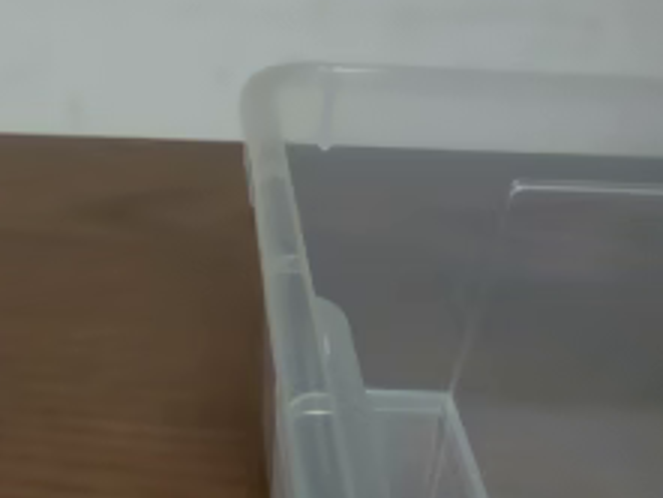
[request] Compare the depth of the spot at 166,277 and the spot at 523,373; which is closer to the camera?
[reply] spot at 523,373
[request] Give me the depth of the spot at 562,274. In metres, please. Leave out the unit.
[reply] 0.376
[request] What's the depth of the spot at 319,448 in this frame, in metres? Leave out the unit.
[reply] 0.163
